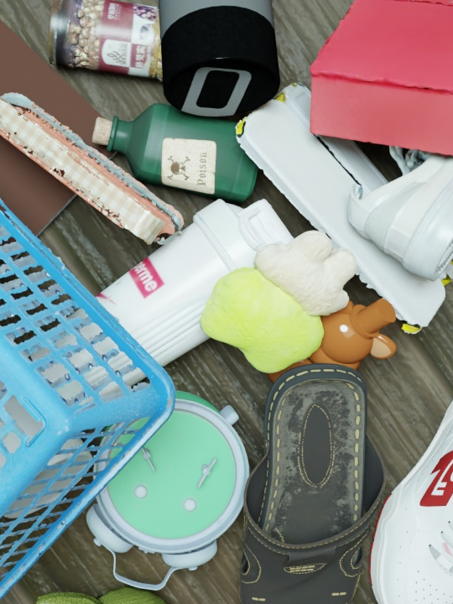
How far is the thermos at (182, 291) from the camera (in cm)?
61.2
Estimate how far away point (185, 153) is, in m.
0.589
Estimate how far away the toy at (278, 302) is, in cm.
54.8
